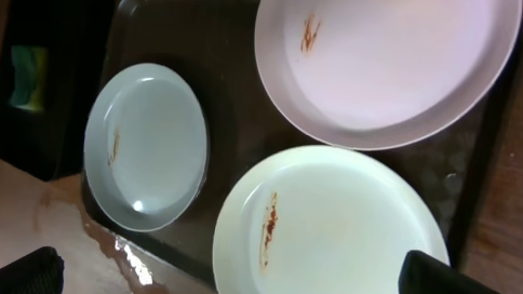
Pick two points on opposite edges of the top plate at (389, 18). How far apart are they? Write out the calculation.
Real span ~ 18.6 cm
Edge pixels: (255, 47), (512, 47)
Span in pixels = 512 - 255 = 257 px
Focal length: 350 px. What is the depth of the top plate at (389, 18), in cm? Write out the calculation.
Distance from the camera = focal length * real span / span in pixels = 350 * 18.6 / 257 = 25.3 cm
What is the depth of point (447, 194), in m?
0.26
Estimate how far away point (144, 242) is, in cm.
41.2
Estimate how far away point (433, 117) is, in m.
0.25
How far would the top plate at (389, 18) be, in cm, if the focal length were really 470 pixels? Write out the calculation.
Distance from the camera = focal length * real span / span in pixels = 470 * 18.6 / 257 = 34.0 cm
